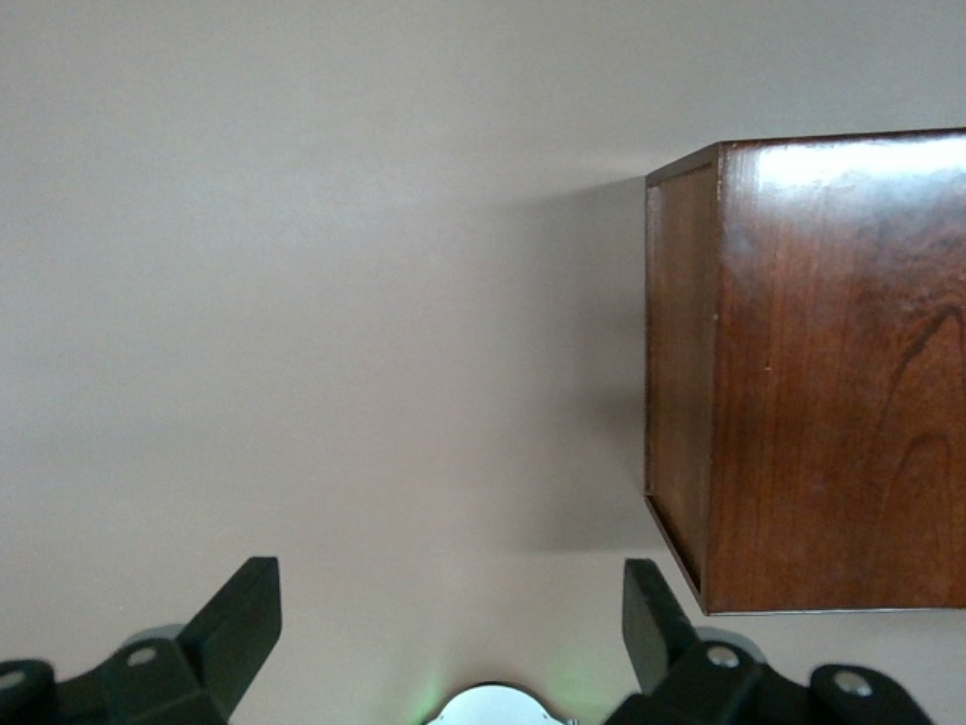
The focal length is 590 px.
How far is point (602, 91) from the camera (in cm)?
56.7
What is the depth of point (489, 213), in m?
0.60
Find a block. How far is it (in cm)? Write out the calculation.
Location: (806, 376)
Edges: (805, 138), (805, 609)
Size in pixels = 609 - 138 = 471 px
Physical size ≈ 34.1 cm
Depth = focal length × physical size / size in pixels = 590 × 34.1 / 471 = 42.7 cm
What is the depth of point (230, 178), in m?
0.60
